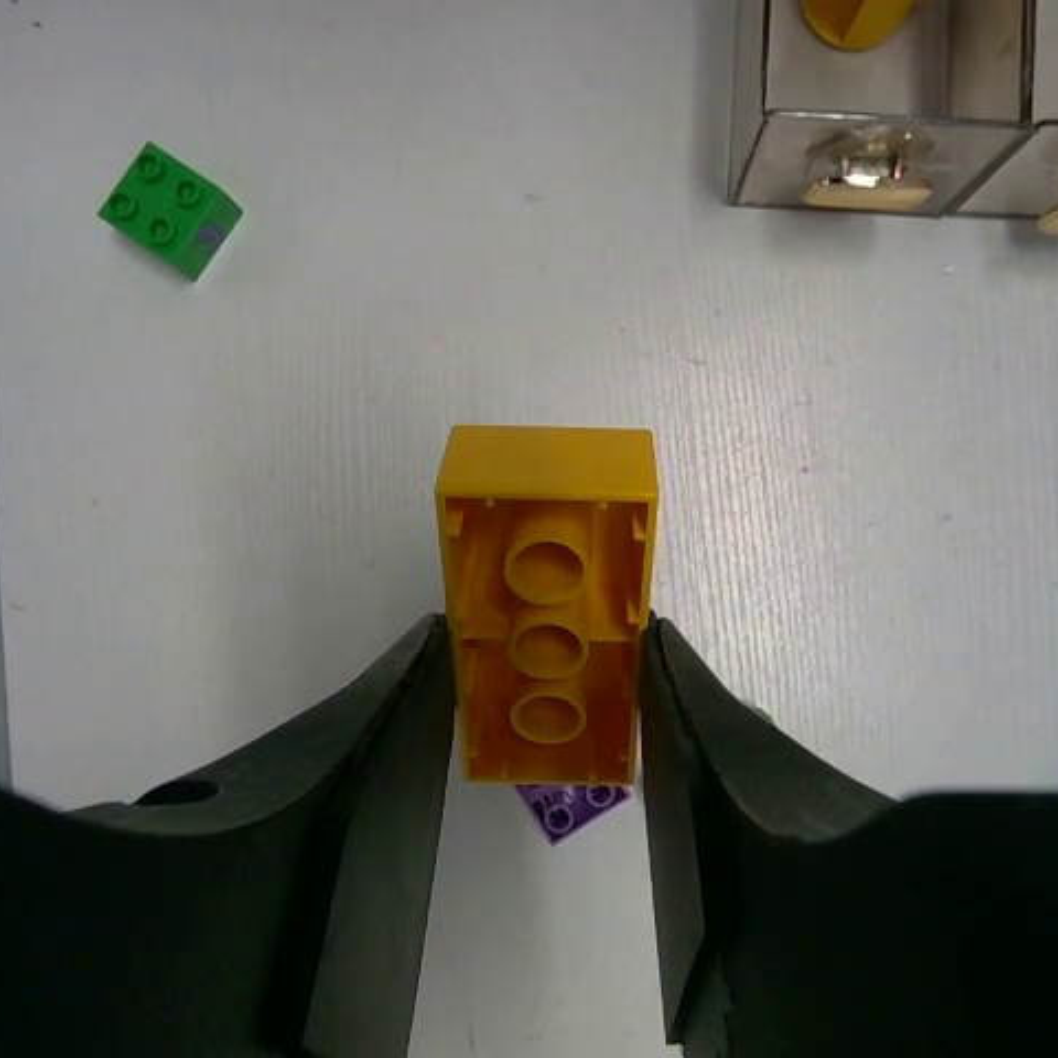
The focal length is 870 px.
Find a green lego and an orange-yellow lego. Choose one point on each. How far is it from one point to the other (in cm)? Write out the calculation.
Green lego: at (162, 203), depth ≈ 29.3 cm
Orange-yellow lego: at (549, 508), depth ≈ 12.7 cm
Offset across the image ≈ 17.9 cm
Depth offset = 29.3 - 12.7 = 16.6 cm
Straight-line distance = √(offset across the image² + depth offset²) = √(17.9² + 16.6²) = 24.4 cm
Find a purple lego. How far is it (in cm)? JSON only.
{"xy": [565, 810], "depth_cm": 28.9}
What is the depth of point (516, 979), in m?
0.305
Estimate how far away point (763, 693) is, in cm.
30.9
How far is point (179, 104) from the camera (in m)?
0.314
